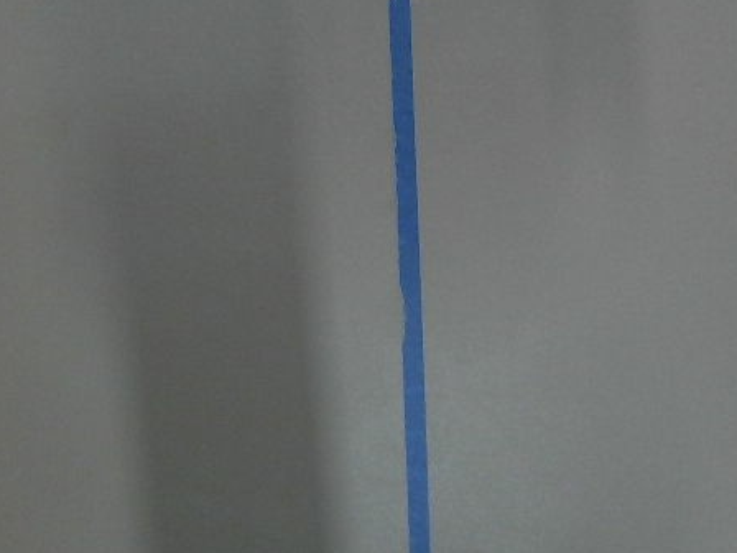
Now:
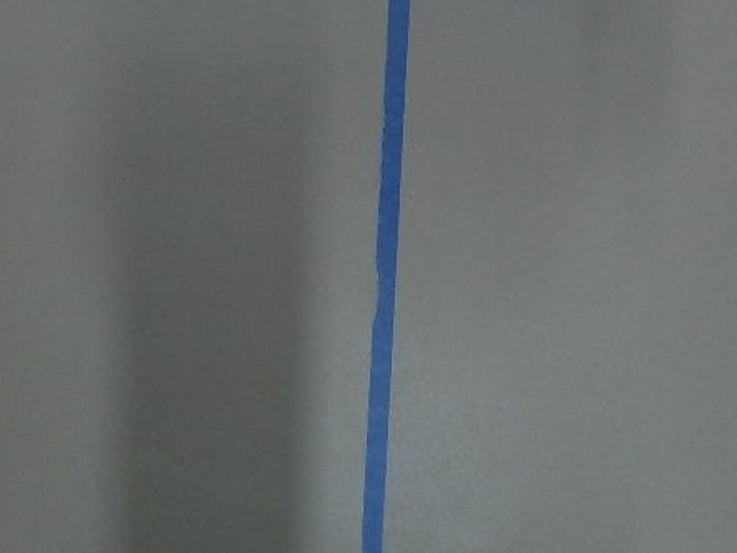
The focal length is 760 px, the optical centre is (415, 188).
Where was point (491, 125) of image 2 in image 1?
[503, 135]
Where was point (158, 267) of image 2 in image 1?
[180, 309]
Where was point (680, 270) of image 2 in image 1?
[707, 264]
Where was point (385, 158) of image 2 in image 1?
[399, 178]
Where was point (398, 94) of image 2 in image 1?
[407, 112]
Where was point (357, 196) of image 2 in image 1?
[375, 219]
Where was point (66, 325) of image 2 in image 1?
[93, 375]
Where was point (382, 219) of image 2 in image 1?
[402, 240]
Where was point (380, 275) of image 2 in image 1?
[405, 296]
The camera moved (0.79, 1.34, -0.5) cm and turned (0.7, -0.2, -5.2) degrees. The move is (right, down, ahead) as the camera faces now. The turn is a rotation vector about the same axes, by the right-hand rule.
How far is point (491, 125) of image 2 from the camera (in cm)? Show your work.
Same point in image 1: (503, 135)
Lens distortion: small
Without the rotation = (503, 135) rotated by (-0.7, 0.2, 5.2) degrees = (510, 153)
Parallax in y = 153 - 125 = 28 px
Pixels from centre = 153 - 188 = -35 px
Depth = (focal length · move down - pixels from centre · move ahead) / parallax = (760 · 1.34 - (-35) · (-0.5)) / 28 = (1018.4 - 17.5) / 28 = 1000.9 / 28 = 35.7 cm
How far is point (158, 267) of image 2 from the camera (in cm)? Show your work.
Same point in image 1: (180, 309)
Lens distortion: small
Without the rotation = (180, 309) rotated by (-0.7, 0.2, 5.2) degrees = (172, 297)
Parallax in y = 297 - 267 = 30 px
Pixels from centre = 297 - 188 = 109 px
Depth = (focal length · move down - pixels from centre · move ahead) / parallax = (760 · 1.34 - 109 · (-0.5)) / 30 = (1018.4 - (-54.5)) / 30 = 1072.9 / 30 = 35.8 cm
